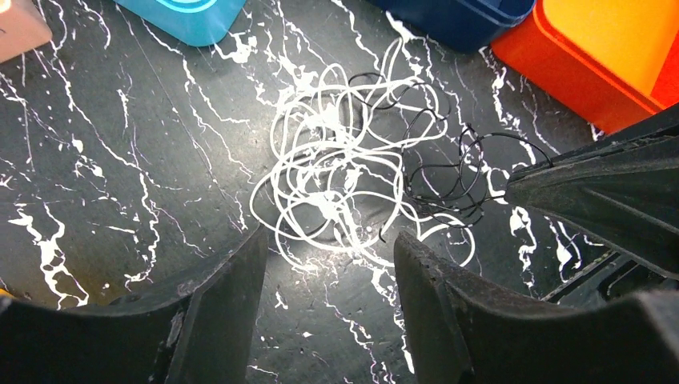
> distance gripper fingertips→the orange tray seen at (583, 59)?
0.262m
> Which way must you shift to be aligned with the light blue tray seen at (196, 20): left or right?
left
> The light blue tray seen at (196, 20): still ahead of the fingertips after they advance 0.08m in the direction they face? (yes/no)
yes
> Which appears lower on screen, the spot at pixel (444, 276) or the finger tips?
the spot at pixel (444, 276)
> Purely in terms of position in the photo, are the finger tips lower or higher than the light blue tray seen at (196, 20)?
lower
